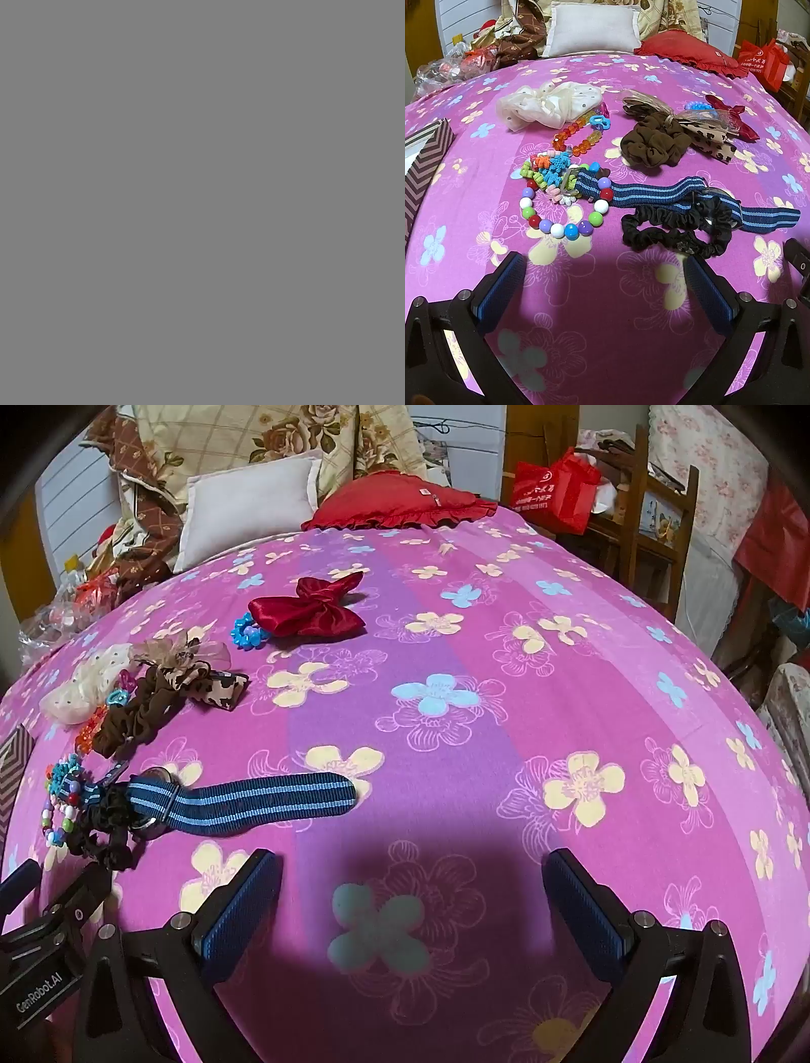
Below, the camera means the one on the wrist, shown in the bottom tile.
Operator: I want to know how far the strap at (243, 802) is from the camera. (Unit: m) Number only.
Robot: 0.115
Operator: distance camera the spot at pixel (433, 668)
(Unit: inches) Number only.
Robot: 7.1
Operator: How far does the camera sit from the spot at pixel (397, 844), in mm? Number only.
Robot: 118
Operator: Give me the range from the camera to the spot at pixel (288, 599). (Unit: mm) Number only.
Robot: 193
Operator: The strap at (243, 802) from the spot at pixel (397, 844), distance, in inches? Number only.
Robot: 2.6
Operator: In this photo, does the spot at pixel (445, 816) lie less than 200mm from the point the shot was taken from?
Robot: Yes.
